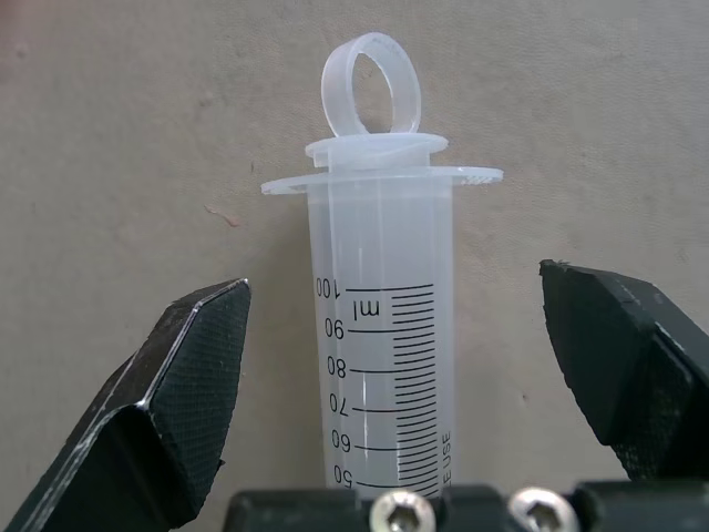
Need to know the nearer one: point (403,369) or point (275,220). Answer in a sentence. Point (403,369) is closer to the camera.
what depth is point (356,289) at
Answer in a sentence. That's 10.3 centimetres.
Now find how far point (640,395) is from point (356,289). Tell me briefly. Straight line: 5.9 centimetres.
